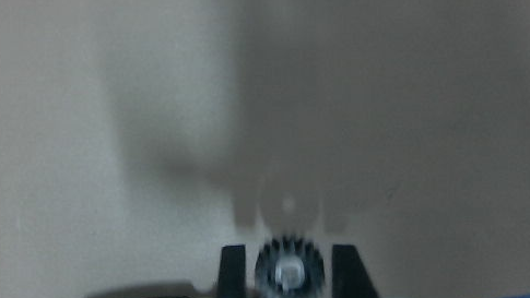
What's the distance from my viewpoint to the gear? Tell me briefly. 152 mm, roughly.
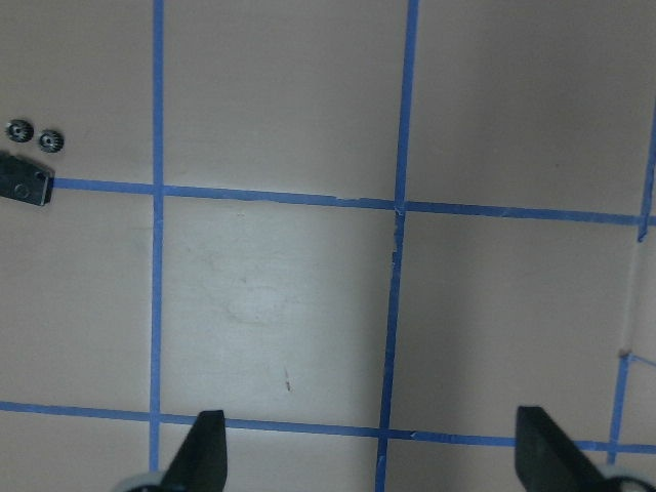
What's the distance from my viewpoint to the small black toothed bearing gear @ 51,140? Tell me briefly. 462 mm, roughly.
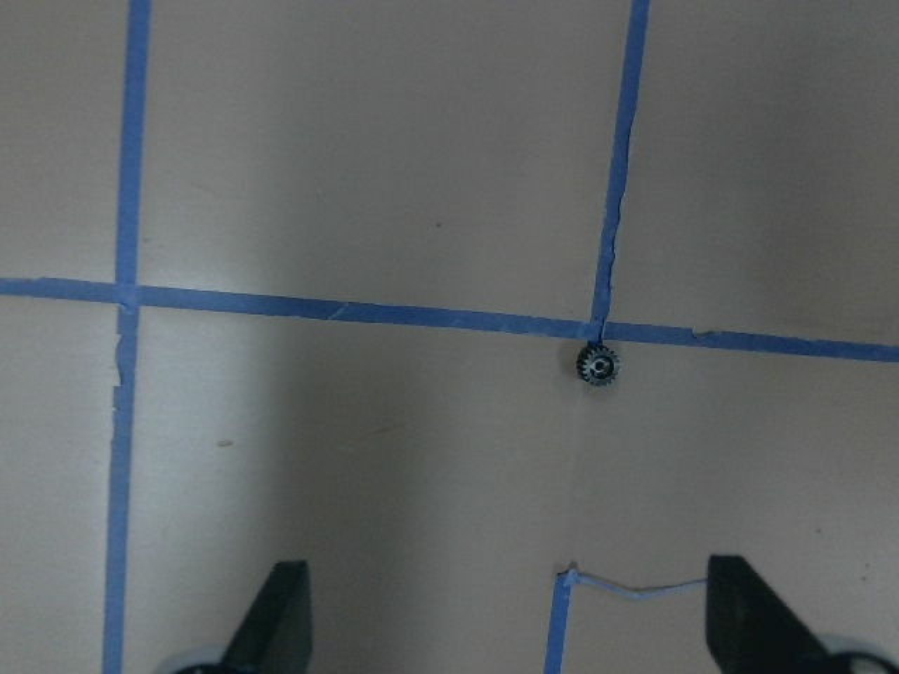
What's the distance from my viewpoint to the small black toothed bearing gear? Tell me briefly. 353 mm, roughly.
